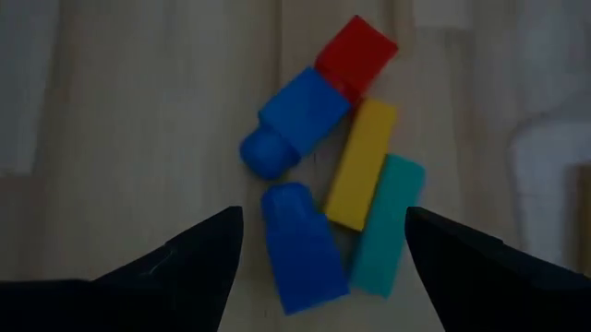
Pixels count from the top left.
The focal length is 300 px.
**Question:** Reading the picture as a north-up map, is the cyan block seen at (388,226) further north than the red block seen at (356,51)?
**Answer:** no

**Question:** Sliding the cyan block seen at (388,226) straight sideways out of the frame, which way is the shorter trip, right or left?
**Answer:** right

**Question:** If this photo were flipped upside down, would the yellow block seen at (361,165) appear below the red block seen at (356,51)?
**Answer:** no

